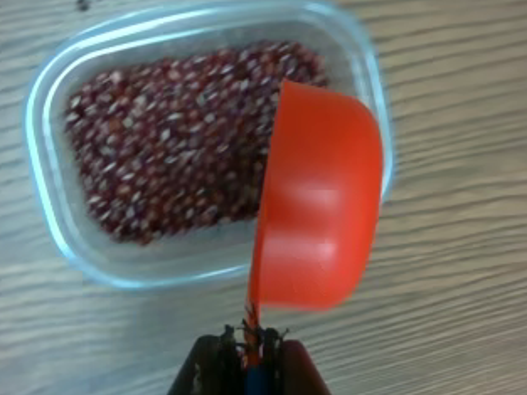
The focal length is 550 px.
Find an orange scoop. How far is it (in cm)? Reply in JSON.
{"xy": [325, 153], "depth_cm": 12.9}
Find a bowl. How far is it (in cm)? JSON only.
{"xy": [182, 29], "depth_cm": 23.7}
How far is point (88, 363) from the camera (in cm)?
31.0
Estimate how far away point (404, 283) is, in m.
0.340
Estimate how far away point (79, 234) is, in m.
0.237
